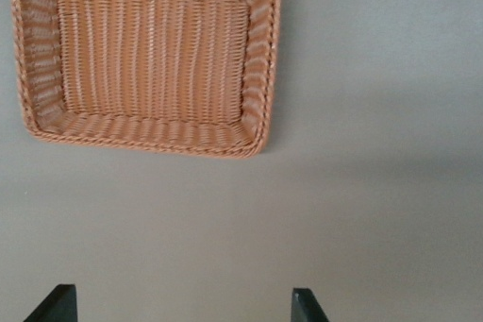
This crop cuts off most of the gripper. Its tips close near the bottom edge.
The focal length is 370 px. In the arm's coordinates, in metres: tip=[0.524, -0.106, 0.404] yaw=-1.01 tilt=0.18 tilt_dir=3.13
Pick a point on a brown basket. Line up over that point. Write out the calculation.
Brown basket: pixel (146, 51)
Going straight down, the gripper lands at: (224, 154)
Gap right in the image: about -0.113 m
Gap up in the image: about 0.142 m
Image right, in the arm's axes = (cos(yaw), sin(yaw)) = (cos(-1.01), sin(-1.01)) = (0.532, -0.847)
Image up, in the arm's axes = (-sin(yaw), cos(yaw)) = (0.847, 0.532)
Move = gap right * image right + gap up * image up = -0.113 * (0.532, -0.847) + 0.142 * (0.847, 0.532) = (0.060, 0.171) m
New position = tip + move = (0.524, -0.106) + (0.060, 0.171) = (0.584, 0.065) m
Length of the move = sqrt(0.060^2 + 0.171^2) = 0.181 m
Already lined up (within 0.02 m)? 0.181 >= 0.02, so no
